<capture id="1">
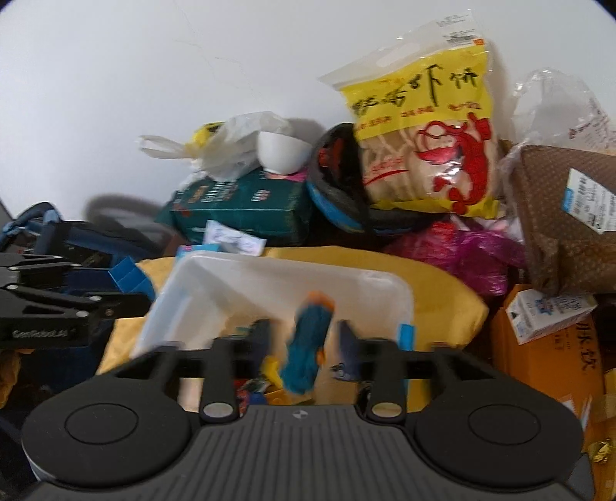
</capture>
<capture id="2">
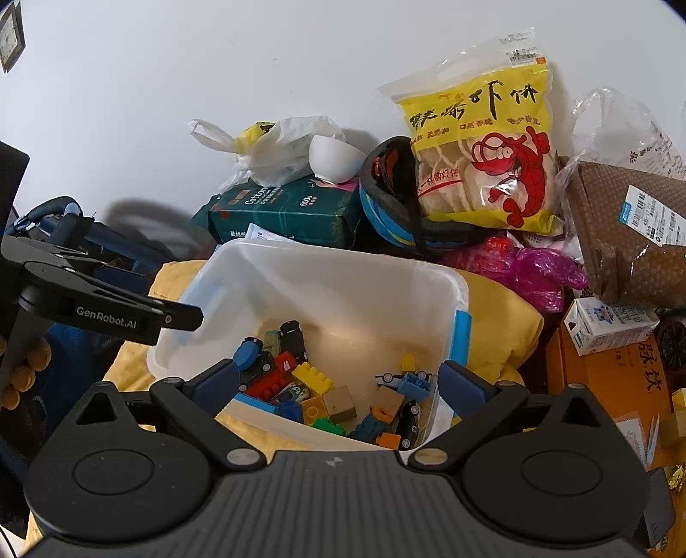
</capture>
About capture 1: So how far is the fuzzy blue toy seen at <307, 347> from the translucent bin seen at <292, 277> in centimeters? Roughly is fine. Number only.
18
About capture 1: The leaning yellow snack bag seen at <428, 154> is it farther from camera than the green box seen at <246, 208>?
Nope.
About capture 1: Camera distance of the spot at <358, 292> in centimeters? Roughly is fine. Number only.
30
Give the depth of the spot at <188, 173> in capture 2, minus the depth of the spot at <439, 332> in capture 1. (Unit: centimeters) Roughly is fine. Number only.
46
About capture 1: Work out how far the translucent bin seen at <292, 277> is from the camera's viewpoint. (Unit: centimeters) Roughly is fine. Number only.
31
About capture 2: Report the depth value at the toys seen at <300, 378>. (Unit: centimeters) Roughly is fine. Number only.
36
